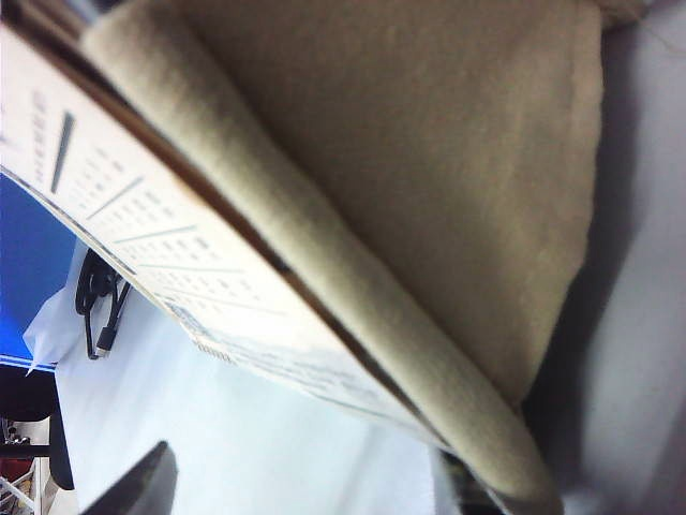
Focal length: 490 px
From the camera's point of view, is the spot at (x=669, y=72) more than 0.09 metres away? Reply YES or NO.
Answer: YES.
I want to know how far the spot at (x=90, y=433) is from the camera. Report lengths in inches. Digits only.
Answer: 14.6
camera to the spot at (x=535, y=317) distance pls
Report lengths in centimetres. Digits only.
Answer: 9.7
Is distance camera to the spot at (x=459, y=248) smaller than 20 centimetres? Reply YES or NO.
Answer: YES.
